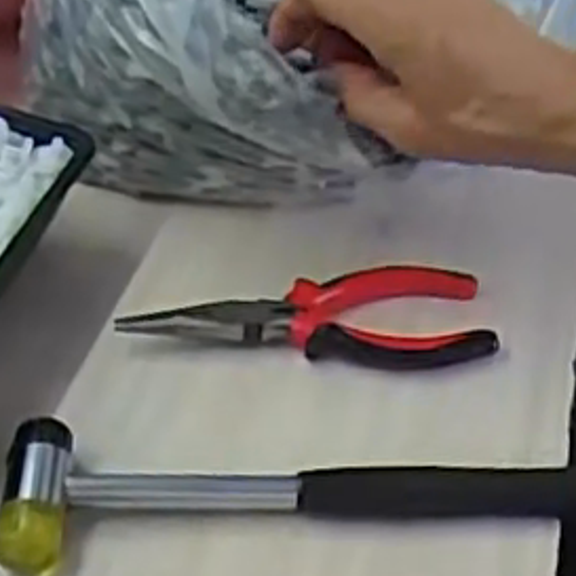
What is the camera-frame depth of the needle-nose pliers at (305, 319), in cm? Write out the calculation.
Edge pixels: (118, 331), (495, 333)
Physical size across the view ≈ 16.6 cm
Apparent size = √((495 − 118)² + (333 − 331)²) = 377 px
Focal length ≈ 1220 px
Depth = focal length × physical size / apparent size = 1220 × 16.6 / 377 = 53.7 cm
